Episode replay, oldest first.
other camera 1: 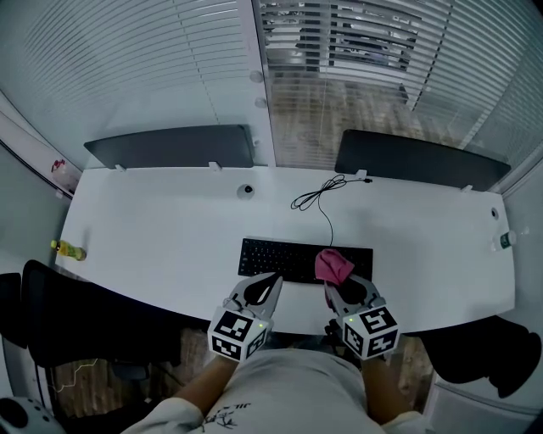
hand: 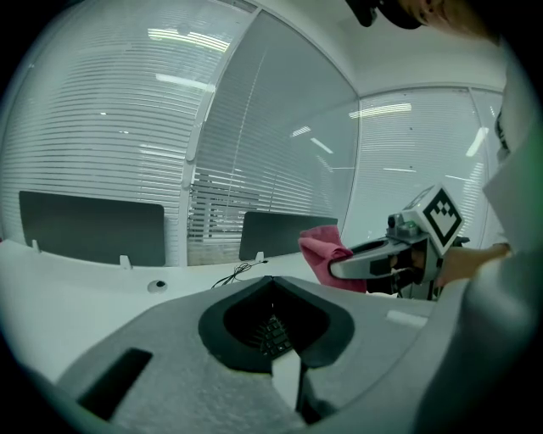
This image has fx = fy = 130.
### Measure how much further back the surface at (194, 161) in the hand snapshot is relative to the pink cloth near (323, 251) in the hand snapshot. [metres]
0.269 meters

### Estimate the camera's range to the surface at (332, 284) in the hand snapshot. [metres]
0.159 meters

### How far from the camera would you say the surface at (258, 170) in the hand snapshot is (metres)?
0.573 meters

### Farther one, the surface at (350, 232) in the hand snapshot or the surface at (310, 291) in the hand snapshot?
The surface at (350, 232) in the hand snapshot

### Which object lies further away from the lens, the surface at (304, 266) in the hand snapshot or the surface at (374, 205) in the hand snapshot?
The surface at (374, 205) in the hand snapshot

